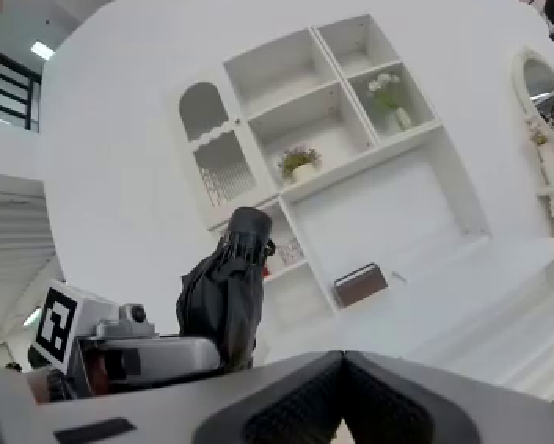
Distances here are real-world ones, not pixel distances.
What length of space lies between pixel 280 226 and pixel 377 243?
44.3 centimetres

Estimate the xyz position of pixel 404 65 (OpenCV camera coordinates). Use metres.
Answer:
(0.478, -0.667, 0.786)

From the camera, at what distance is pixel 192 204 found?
1.20 m

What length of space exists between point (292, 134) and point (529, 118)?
1.37m

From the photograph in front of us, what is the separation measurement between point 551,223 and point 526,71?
40.05 inches

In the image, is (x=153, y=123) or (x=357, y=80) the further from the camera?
(x=153, y=123)

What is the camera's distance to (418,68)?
98.7cm

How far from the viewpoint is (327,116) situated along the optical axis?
1.07 m

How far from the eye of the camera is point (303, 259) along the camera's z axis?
83.7 cm

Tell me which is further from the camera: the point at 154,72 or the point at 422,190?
the point at 154,72

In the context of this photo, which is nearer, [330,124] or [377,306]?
[377,306]

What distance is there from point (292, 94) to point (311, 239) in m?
0.72

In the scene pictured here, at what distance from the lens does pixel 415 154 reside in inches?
38.56

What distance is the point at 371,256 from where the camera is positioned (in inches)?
39.23

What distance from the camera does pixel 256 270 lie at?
8.13 inches

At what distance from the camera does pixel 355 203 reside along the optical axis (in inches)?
40.58

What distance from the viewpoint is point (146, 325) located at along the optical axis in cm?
22.8

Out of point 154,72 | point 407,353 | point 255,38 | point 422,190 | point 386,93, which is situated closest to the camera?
point 407,353

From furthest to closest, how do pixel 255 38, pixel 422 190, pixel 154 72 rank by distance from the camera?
pixel 154 72
pixel 255 38
pixel 422 190

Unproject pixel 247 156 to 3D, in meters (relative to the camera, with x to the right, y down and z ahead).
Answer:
(-0.114, -0.240, 0.886)

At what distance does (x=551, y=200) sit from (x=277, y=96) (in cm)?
158.1

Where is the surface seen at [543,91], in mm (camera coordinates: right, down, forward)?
(1684, -962, 828)

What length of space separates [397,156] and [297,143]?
0.48m
